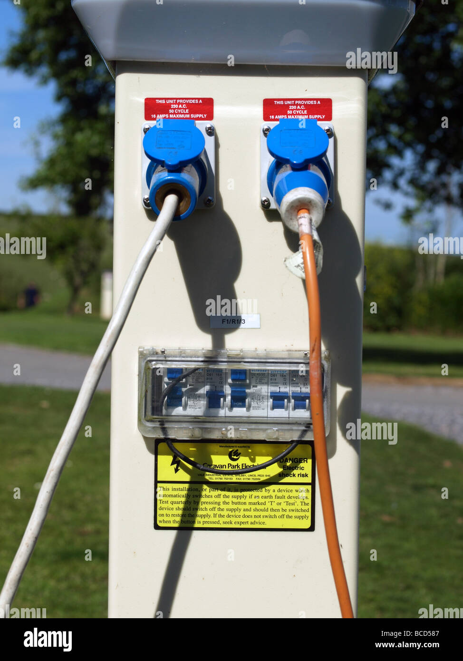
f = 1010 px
how far away is the orange electrical cable located at x=317, y=410 from the camera in this shot
I need it in centimetres. Reply in plain English.
Answer: I'd estimate 77.1 centimeters.
Tell me if the blue socket cover flap located at x=297, y=142 would slide into a 8.6 centimeters opening without touching the sides.
Answer: Yes.
Length of the red warning label located at x=297, y=109, in centimetres? Reply in plain English.
Answer: Roughly 5.8 centimeters at its longest.
